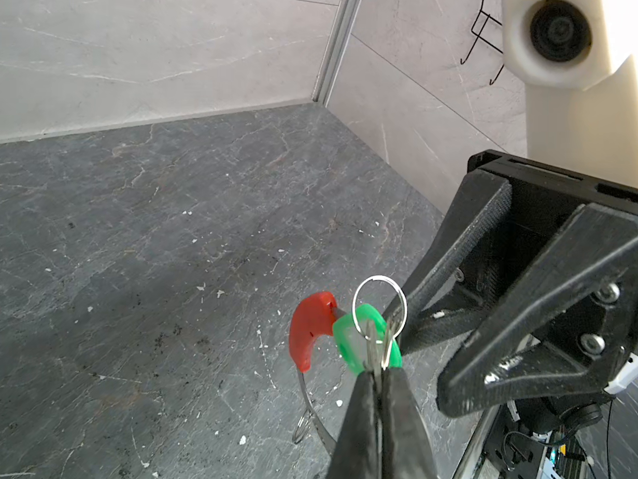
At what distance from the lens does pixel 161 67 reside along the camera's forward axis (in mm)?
649

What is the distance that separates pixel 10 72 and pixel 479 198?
0.656 metres

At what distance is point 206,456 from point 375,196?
0.501 meters

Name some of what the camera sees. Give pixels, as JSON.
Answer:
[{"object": "green tag", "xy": [352, 339]}, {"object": "keyring", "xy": [302, 428]}, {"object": "silver split ring", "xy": [379, 278]}]

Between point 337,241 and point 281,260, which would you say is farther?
point 337,241

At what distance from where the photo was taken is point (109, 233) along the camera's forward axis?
0.520 metres

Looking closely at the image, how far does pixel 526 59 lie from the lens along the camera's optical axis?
0.106 m

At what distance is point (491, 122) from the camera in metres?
0.673

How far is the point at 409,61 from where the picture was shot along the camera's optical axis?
0.758 metres

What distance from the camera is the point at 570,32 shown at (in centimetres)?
8.9

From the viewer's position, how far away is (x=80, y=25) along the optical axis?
0.539 metres

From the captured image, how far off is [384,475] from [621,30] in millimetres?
123

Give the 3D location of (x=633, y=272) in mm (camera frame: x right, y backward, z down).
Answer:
(105, -101, 11)

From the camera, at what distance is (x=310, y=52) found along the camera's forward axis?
837 millimetres

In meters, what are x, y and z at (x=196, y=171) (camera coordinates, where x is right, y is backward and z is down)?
(-0.202, -0.635, -0.113)

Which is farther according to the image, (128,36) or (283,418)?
(128,36)

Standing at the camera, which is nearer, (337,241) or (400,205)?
(337,241)

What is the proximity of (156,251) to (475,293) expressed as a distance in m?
0.465
